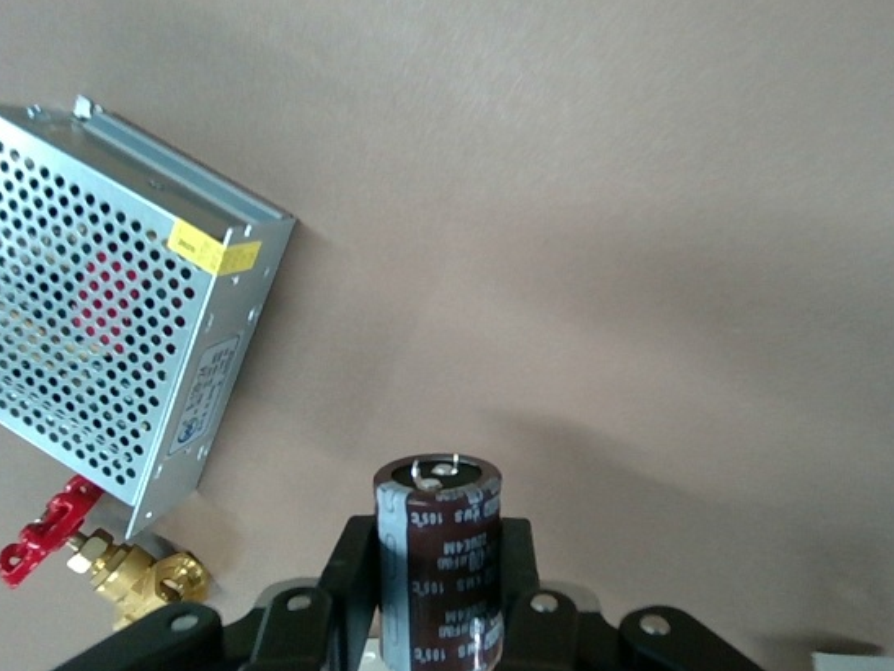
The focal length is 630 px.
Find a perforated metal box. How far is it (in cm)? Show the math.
Location: (97, 322)
Opposite edges: (29, 440), (145, 131)
Apparent size = √((145 − 29)² + (440 − 131)²) = 330 px
True size ≈ 12.1 cm
Depth = focal length × true size ÷ apparent size = 630 × 12.1 ÷ 330 = 23.1 cm
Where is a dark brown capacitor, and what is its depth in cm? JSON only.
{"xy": [439, 567], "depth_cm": 14.2}
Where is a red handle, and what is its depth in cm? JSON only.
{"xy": [57, 524], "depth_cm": 24.3}
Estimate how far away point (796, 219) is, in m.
0.18
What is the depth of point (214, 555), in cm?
27.4
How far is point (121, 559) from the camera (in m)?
0.26
